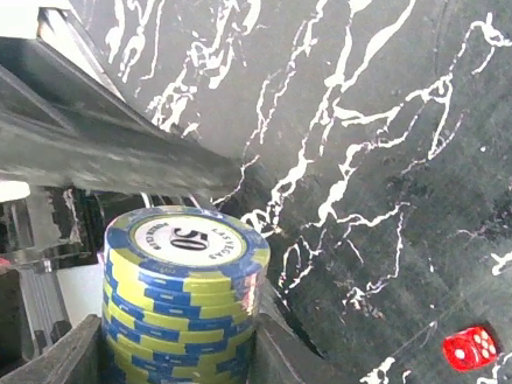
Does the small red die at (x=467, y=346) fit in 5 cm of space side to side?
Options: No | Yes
Yes
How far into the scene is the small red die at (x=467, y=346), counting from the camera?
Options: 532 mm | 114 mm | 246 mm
246 mm
